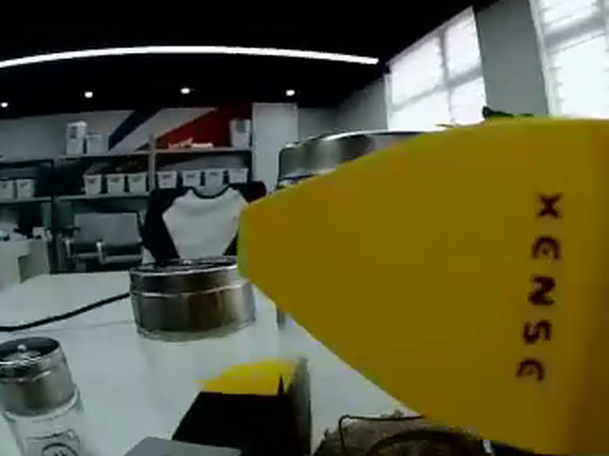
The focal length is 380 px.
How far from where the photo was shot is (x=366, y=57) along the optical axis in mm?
3789

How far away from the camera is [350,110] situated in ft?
17.021

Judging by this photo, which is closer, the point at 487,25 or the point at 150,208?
the point at 150,208

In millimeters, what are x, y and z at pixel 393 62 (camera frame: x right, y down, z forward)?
(1002, -1989, 4095)

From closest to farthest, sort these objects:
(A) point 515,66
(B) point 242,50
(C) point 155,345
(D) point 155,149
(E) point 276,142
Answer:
(C) point 155,345 → (A) point 515,66 → (B) point 242,50 → (D) point 155,149 → (E) point 276,142

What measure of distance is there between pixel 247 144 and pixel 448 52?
300.5 cm

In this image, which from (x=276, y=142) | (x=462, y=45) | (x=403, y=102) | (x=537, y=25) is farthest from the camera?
(x=276, y=142)

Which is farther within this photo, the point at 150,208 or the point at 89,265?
the point at 89,265

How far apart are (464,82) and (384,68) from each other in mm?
1538

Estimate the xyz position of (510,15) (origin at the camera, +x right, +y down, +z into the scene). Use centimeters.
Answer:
(153.2, -168.8, 225.1)

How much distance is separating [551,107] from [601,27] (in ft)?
2.288

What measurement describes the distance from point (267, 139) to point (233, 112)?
2.170 ft

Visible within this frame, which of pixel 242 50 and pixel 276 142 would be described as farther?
pixel 276 142

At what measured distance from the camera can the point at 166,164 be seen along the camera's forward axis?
4.918m

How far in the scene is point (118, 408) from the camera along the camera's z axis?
0.811ft

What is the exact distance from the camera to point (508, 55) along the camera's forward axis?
2360 millimetres

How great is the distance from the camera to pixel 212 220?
1.237 meters

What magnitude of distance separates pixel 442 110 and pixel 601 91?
1.738 meters

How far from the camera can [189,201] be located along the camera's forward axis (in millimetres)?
1276

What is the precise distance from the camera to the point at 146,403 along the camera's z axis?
262 millimetres

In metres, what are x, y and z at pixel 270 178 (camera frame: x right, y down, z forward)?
(-0.484, -0.683, 5.221)

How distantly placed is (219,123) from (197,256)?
4384 millimetres

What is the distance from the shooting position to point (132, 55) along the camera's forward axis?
404.4cm
